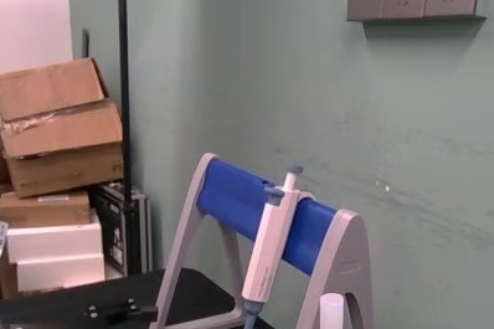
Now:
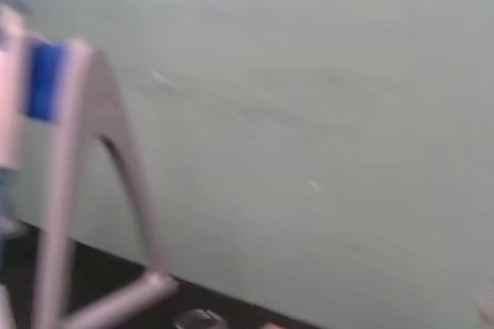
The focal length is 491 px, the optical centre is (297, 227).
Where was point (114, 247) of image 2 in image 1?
hidden
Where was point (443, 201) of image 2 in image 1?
out of view
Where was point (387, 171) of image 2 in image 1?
out of view
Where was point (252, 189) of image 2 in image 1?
[463, 311]
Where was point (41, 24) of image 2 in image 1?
[288, 123]
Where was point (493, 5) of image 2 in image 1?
out of view
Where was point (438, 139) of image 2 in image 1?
out of view
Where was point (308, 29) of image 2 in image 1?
out of view
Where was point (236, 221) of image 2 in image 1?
out of view
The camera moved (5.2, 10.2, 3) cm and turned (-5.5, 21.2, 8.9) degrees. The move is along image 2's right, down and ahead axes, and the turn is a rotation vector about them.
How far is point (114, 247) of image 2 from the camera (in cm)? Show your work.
Same point in image 1: hidden, so can't triangulate
Estimated depth ~ 103.0 cm
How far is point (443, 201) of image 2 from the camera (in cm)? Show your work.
Same point in image 1: out of view, so can't triangulate
Estimated depth ~ 67.3 cm
